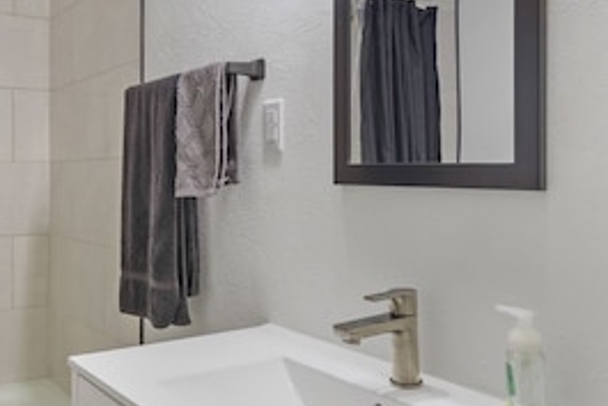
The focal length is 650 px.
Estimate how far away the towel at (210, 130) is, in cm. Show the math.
Edges: (205, 65), (205, 197)
Real size ~ 30.5 cm
Size in pixels = 197 - 65 = 132 px
Depth = focal length * real size / size in pixels = 650 * 30.5 / 132 = 150.2 cm
